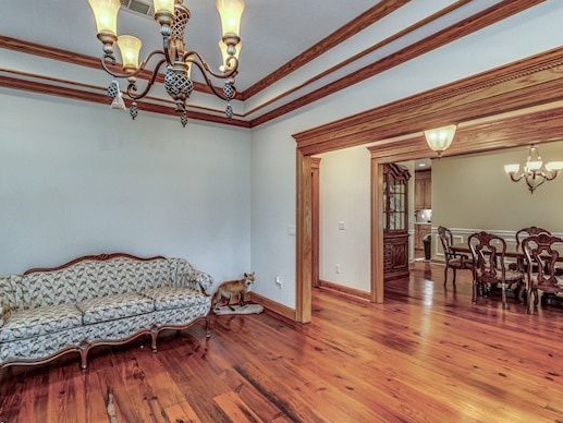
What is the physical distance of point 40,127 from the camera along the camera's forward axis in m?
3.29

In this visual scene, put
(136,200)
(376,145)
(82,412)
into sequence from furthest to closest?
(376,145)
(136,200)
(82,412)

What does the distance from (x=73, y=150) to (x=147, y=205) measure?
1059mm

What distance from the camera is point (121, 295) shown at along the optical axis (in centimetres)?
327

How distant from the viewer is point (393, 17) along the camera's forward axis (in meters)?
2.47

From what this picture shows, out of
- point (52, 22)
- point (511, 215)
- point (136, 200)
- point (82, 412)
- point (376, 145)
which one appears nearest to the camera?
point (82, 412)

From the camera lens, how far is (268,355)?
3.03m

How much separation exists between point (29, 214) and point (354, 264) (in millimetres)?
4659

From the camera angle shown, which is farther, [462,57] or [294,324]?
[294,324]

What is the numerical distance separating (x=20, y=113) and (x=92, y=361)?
275 cm

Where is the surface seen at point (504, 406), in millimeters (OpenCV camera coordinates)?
(1625, 1428, 2356)

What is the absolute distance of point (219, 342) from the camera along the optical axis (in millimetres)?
3299

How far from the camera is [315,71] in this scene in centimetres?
322

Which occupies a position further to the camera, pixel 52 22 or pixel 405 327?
pixel 405 327

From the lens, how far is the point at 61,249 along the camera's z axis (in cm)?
338

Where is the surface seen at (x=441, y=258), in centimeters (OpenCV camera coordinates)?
(435, 131, 875)

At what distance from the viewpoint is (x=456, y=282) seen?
6.40m

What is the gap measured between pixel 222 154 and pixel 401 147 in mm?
2745

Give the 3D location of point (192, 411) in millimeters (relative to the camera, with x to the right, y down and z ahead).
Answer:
(-650, 1442, 2144)

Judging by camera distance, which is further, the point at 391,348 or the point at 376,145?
the point at 376,145

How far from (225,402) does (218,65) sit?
337 centimetres

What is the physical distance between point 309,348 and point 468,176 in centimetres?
699

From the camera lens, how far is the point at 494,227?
7.77m
